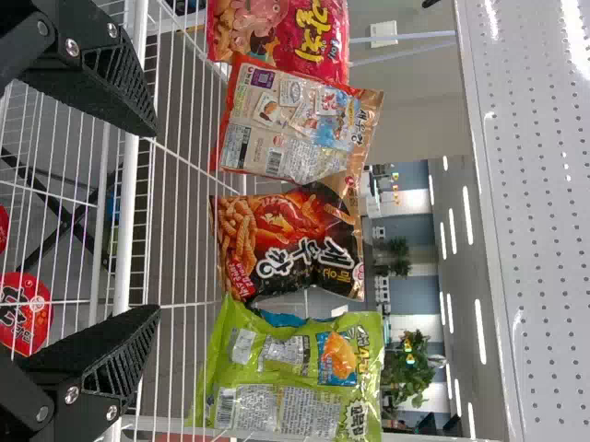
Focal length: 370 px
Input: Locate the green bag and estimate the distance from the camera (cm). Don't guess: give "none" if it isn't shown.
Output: (290, 373), 44.8 cm
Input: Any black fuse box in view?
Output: nope
